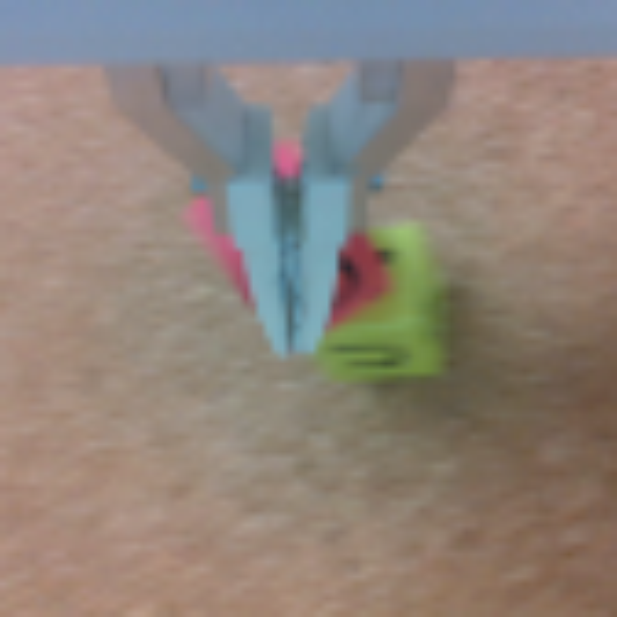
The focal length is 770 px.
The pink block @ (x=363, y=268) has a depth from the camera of 8 inches.
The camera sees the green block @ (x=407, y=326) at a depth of 8 inches.
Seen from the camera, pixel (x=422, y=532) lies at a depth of 8 inches.
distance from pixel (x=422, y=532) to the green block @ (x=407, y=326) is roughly 2 inches
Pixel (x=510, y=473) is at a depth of 8 inches.
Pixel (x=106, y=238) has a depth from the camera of 12 inches.
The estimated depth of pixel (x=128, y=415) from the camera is 10 inches.
